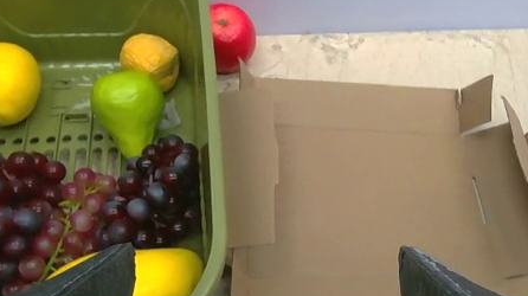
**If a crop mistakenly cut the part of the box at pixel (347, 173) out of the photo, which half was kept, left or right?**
left

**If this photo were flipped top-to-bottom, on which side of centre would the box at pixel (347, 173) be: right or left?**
right

